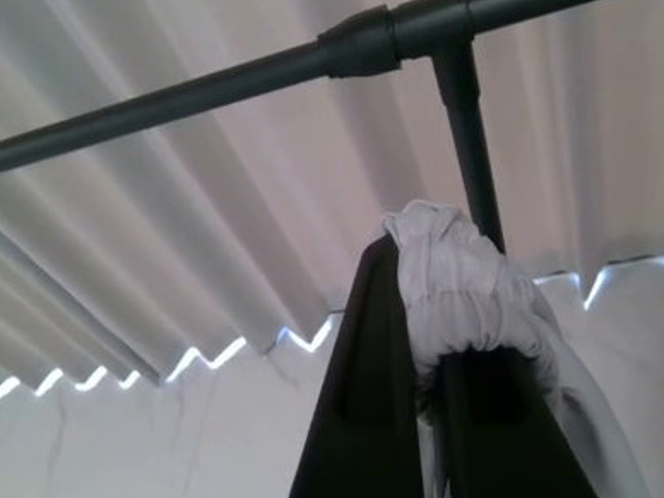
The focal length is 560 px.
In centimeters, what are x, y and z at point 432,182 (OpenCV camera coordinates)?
(24.3, -15.8, 132.0)

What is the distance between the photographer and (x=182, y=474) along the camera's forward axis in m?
1.52

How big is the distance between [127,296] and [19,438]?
0.71 m

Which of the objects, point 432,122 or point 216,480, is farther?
point 216,480

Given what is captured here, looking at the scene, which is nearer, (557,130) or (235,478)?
(557,130)

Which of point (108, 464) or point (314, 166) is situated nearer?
point (314, 166)

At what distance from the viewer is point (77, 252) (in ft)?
4.80

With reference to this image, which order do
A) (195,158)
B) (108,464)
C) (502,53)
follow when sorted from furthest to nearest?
(108,464), (195,158), (502,53)

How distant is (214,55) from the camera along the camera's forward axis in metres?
1.09

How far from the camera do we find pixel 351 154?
121.0 cm

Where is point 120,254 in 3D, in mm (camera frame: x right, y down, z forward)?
(-548, 16, 1466)

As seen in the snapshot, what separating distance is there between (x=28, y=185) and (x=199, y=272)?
1.463ft

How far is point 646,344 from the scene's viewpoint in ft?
4.20

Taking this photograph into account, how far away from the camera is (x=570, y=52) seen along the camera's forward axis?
101.5 centimetres

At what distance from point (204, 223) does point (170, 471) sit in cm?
71.2

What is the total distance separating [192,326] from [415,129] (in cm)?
91.2

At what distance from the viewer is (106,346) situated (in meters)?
1.67

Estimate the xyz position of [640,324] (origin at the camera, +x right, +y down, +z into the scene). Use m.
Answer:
(0.770, 0.188, 1.320)

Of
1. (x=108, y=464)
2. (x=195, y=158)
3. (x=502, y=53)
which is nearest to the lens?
(x=502, y=53)

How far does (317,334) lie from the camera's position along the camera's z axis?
5.510 ft

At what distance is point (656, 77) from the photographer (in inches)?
41.66

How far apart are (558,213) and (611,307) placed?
0.30 metres

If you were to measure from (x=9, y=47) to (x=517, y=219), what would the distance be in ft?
3.80
